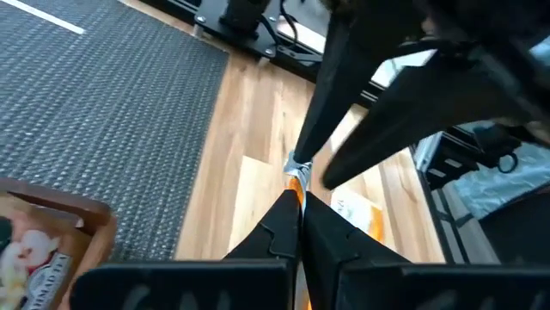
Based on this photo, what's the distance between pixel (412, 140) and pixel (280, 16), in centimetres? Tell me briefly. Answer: distance from pixel (412, 140) to pixel (280, 16) is roughly 47.8 cm
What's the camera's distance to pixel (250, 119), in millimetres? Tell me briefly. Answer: Pixel (250, 119) is at a depth of 362 mm.
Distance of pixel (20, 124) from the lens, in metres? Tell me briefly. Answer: Relative to the camera, pixel (20, 124) sits at a depth of 0.230 m.
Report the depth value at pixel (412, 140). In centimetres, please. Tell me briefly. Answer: The range from the camera to pixel (412, 140) is 11.5 cm.
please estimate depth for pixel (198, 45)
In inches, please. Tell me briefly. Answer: Pixel (198, 45) has a depth from the camera of 15.5 in.
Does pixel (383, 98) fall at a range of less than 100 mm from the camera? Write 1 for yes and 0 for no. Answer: 0
